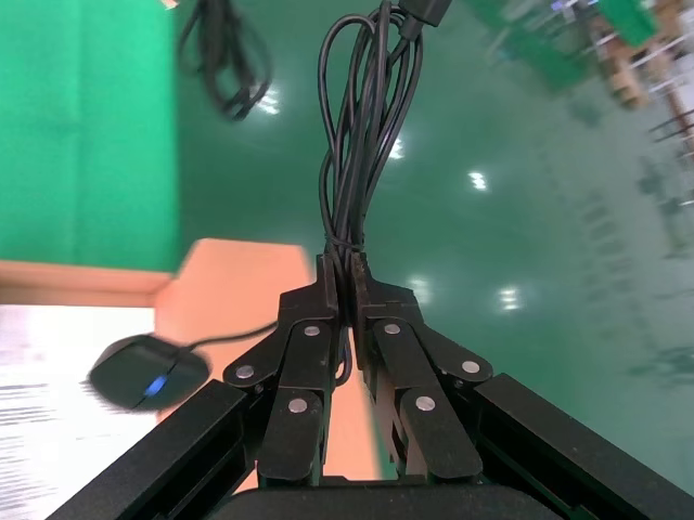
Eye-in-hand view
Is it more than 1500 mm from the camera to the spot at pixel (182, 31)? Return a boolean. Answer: False
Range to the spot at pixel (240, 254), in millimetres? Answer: Somewhere near 495 mm.
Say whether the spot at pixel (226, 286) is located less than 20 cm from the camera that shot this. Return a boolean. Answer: False
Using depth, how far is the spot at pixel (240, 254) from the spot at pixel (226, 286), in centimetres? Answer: Estimated: 4.3 cm.
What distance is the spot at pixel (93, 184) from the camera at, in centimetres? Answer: Its depth is about 49.2 cm.
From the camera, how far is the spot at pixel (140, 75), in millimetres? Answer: It's about 582 mm away.
